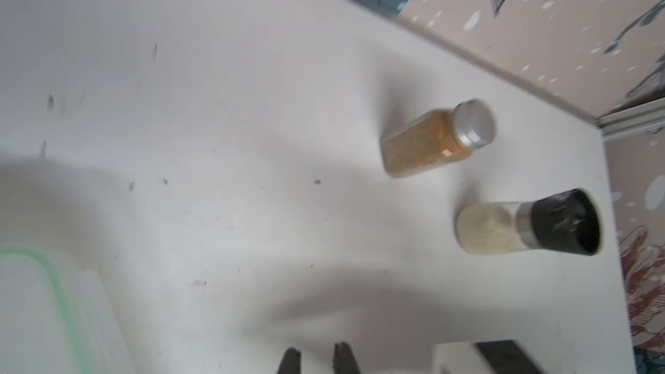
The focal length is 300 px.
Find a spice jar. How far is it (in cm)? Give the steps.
Pixel: (441, 138)
Edges: (382, 153), (494, 121)
Span in the image = sqrt((494 - 382)**2 + (153 - 121)**2) = 116 px
Physical span ~ 11.8 cm
Distance = focal length * physical span / span in the image = 300 * 11.8 / 116 = 30.5 cm
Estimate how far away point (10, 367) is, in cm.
20.1
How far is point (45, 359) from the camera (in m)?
0.209
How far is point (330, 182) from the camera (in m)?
0.331
